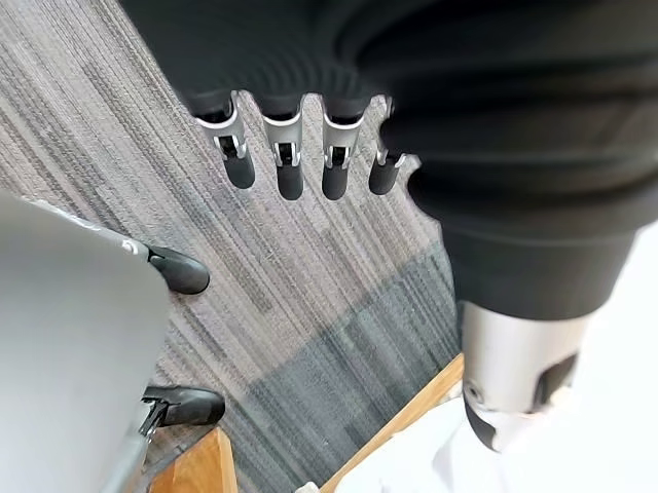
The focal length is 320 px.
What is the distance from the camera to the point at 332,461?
2.353ft

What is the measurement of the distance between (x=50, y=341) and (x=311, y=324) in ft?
1.977

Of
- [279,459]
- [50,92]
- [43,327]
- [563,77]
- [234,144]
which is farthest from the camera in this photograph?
[279,459]

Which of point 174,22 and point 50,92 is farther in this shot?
point 50,92

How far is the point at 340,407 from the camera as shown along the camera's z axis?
0.710 metres

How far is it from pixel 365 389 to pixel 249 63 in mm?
738

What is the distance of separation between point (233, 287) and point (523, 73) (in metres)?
0.621

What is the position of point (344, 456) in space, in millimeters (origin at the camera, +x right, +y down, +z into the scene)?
(20, 431, 725)

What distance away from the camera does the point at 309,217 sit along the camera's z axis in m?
0.651

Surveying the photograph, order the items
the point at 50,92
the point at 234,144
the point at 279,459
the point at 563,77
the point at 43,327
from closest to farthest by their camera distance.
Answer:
the point at 563,77
the point at 43,327
the point at 234,144
the point at 50,92
the point at 279,459

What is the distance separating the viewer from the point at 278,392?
66.4 cm

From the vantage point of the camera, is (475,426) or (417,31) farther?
(475,426)

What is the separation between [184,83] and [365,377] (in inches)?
28.12

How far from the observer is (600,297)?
0.205ft

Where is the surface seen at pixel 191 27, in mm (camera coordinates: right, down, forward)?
(-28, -45, 62)

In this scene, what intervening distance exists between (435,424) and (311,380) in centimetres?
42.6

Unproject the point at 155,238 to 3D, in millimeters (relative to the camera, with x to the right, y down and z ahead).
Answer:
(-322, -47, 577)

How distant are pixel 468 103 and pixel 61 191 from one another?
2.243ft

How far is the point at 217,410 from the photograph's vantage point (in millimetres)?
600

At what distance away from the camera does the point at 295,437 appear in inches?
26.96

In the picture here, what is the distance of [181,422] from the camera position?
54.9 cm

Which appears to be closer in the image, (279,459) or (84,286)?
(84,286)

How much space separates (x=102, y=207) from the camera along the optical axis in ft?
1.807
